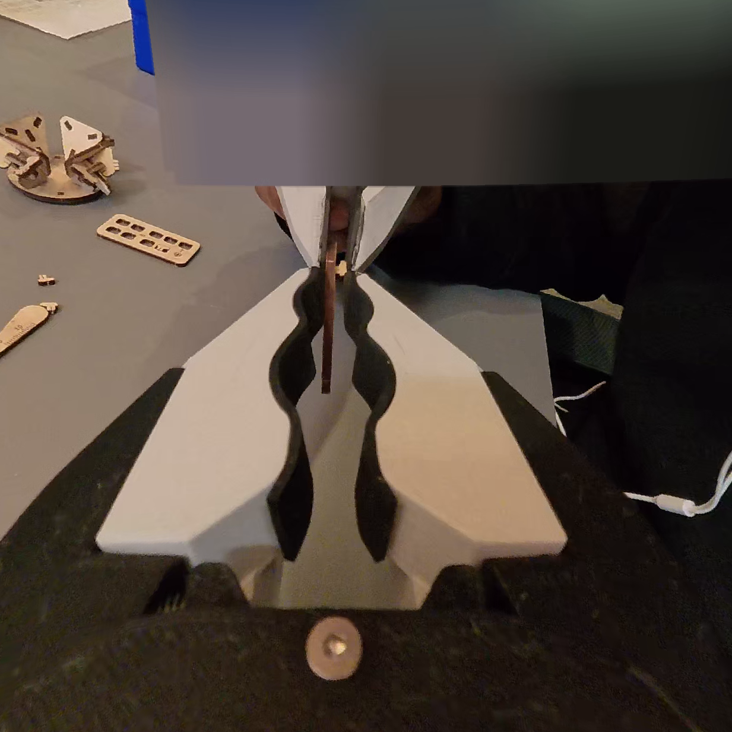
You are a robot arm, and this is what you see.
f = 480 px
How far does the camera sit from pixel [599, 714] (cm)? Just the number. 5.0
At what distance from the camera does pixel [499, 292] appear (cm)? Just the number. 35.5
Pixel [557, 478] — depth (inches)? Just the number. 3.0
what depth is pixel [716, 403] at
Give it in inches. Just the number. 8.3
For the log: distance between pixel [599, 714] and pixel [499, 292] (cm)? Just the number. 32.6
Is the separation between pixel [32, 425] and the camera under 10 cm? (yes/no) No.
